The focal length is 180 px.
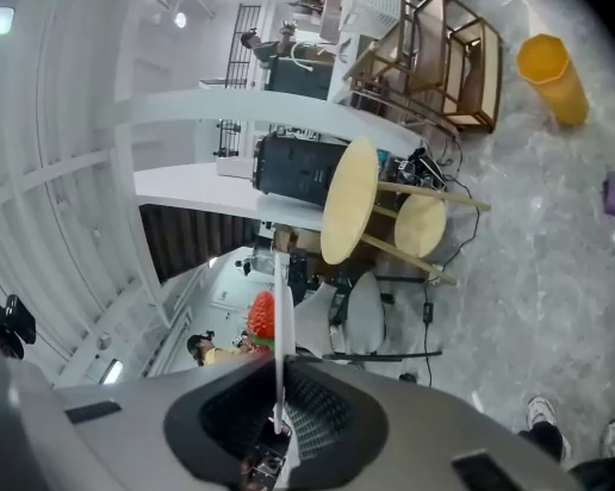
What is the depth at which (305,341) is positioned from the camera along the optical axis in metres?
0.99

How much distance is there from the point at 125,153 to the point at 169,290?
6.734 ft

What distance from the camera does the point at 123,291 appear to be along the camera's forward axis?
59.14 inches

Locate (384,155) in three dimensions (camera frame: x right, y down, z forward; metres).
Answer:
(0.589, -0.679, 1.293)

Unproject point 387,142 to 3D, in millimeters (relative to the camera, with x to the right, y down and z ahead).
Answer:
(577, -725, 1179)

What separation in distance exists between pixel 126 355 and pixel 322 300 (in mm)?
2777

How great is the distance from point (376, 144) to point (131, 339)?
138.55 inches

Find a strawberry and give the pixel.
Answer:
[261, 316]

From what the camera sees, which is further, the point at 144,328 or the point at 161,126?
the point at 161,126

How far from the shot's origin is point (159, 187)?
5.408 ft

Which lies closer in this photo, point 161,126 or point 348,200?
point 348,200

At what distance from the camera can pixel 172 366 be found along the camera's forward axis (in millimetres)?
2173

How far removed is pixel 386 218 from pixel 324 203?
1.900ft

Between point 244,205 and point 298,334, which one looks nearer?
point 298,334

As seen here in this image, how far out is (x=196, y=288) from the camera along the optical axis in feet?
11.09

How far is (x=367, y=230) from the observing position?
1527mm

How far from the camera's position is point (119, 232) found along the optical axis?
1.35 meters

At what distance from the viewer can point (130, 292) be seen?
154.8 centimetres
